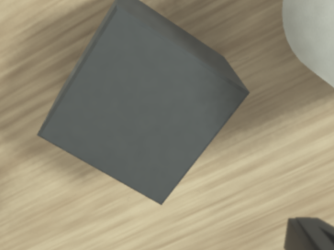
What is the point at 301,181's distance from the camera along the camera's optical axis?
0.238 m

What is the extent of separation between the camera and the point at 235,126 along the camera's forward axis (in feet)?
0.736

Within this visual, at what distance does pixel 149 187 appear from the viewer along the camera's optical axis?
172mm

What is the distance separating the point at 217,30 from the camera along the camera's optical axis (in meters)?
0.206

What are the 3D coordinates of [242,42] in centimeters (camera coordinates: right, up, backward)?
(3.4, 3.7, -20.9)

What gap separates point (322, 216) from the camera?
247 mm

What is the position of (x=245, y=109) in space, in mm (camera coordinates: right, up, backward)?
(37, 7, -222)

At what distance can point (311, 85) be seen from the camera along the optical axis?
0.219m

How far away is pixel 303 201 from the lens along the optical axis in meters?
0.243

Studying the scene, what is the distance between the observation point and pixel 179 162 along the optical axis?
0.169 meters

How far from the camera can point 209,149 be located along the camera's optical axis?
22.9 centimetres

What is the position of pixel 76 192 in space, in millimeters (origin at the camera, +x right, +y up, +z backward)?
(-47, -35, -234)
